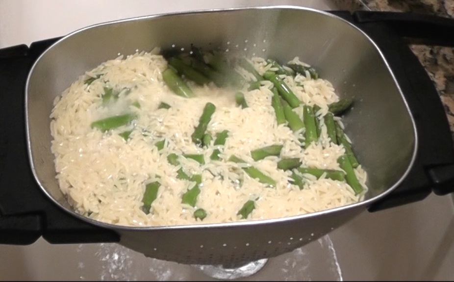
What's the range from the camera to the stainless steel strainer, in mm? -> 517 mm
Report the point-to-point distance between the stainless steel strainer at column 246, row 38 and the green asparagus spear at column 321, row 171. Measure in mm. -> 126 mm
Determine the distance from point column 211, row 16 to point column 22, row 124. Measure in mm. -> 168 mm
Please report the distance between the lens and the green asparagus spear at column 321, row 171. Measure in mm. -> 487 mm
